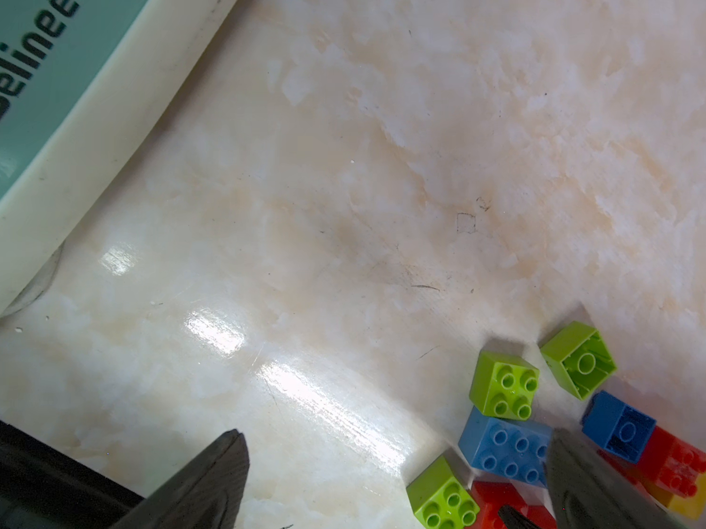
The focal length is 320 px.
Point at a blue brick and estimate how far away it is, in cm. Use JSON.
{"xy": [503, 447], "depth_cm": 19.4}
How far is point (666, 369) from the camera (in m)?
0.241
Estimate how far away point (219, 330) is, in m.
0.171
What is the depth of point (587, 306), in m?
0.219
